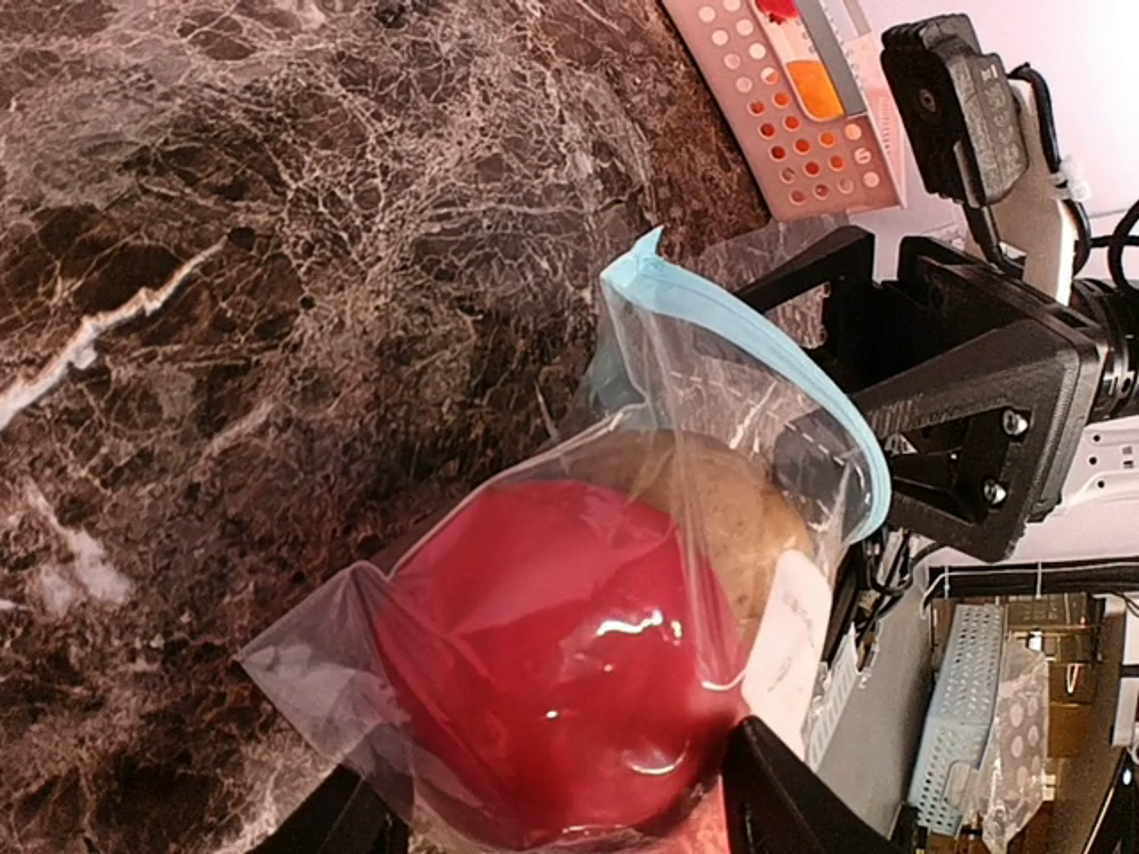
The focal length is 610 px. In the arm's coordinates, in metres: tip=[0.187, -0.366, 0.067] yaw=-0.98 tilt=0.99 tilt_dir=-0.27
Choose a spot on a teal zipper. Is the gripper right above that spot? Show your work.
Teal zipper: pixel (659, 285)
Where the gripper would land: (568, 752)
Gap right in the picture ≈ 0.027 m
Gap up in the picture ≈ 0.088 m
Picture right, in the arm's axes = (cos(yaw), sin(yaw)) = (cos(-0.98), sin(-0.98)) = (0.557, -0.830)
Picture up, in the arm's axes = (-sin(yaw), cos(yaw)) = (0.830, 0.557)
Move = gap right · picture right + gap up · picture up = 0.027 · (0.557, -0.830) + 0.088 · (0.830, 0.557) = (0.088, 0.027) m
Target = tip + move = (0.187, -0.366) + (0.088, 0.027) = (0.275, -0.339) m
Length of the move = √(0.088² + 0.027²) = 0.092 m
Lined up (within 0.02 m)? 0.092 ≥ 0.02, so no
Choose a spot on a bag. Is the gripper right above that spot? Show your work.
Bag: pixel (540, 684)
Where the gripper would land: (568, 752)
Gap right in the picture ≈ -0.019 m
Gap up in the picture ≈ 0.018 m
Picture right, in the arm's axes = (cos(yaw), sin(yaw)) = (cos(-0.98), sin(-0.98)) = (0.557, -0.830)
Picture up, in the arm's axes = (-sin(yaw), cos(yaw)) = (0.830, 0.557)
Move = gap right · picture right + gap up · picture up = -0.019 · (0.557, -0.830) + 0.018 · (0.830, 0.557) = (0.004, 0.026) m
Target = tip + move = (0.187, -0.366) + (0.004, 0.026) = (0.191, -0.340) m
Length of the move = √(0.004² + 0.026²) = 0.026 m
Lined up (within 0.02 m)? 0.026 ≥ 0.02, so no
